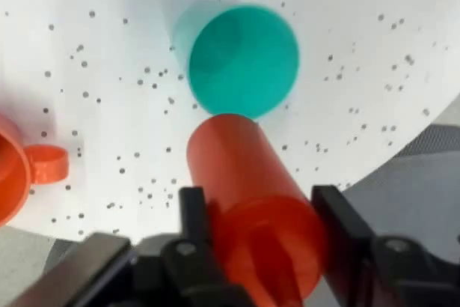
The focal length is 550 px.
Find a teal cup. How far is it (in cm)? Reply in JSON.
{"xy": [244, 61], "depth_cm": 23.1}
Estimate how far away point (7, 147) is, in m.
0.27
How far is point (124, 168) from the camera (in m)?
0.30
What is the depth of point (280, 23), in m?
0.22
